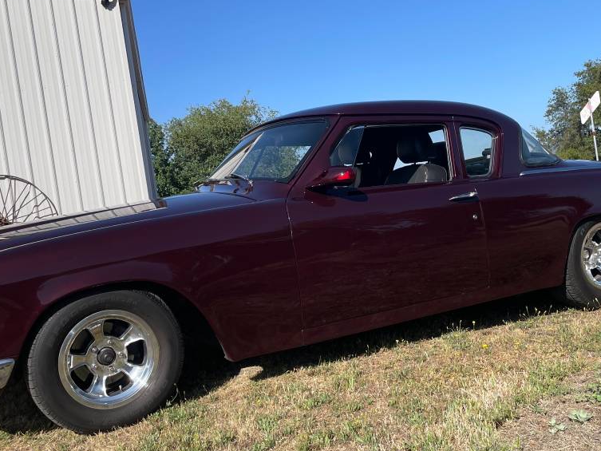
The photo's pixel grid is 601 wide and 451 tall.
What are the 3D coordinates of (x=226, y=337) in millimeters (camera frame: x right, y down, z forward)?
(-396, 599, 3351)

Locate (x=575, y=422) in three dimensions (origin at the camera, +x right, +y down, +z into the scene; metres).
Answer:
(1.14, 0.82, 2.55)

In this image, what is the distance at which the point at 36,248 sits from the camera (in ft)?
10.0

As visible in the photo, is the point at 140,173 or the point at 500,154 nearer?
the point at 500,154

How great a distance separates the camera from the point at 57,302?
3.07 metres

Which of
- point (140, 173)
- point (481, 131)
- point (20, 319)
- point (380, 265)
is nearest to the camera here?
point (20, 319)

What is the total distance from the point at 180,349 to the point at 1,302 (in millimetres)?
895

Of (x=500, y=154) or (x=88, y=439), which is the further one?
(x=500, y=154)

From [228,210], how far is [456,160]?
163cm

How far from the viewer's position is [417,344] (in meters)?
4.06

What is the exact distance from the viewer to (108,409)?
3181 mm

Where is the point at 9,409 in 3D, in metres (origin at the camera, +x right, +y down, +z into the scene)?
(-1.71, 1.08, 3.72)

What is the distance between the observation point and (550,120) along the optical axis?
5184 cm

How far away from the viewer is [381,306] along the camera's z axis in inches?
145

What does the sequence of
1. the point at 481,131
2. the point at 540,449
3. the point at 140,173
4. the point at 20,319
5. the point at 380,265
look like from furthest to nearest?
the point at 140,173, the point at 481,131, the point at 380,265, the point at 20,319, the point at 540,449

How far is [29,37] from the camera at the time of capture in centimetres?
951

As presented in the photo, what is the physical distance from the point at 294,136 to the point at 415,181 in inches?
32.7

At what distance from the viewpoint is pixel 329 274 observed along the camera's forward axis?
139 inches

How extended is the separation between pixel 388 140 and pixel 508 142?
91 centimetres

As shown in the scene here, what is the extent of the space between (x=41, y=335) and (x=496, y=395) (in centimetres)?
219

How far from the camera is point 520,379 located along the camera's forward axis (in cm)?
314

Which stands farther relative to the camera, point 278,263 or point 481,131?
point 481,131

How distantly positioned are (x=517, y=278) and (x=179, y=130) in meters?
50.8
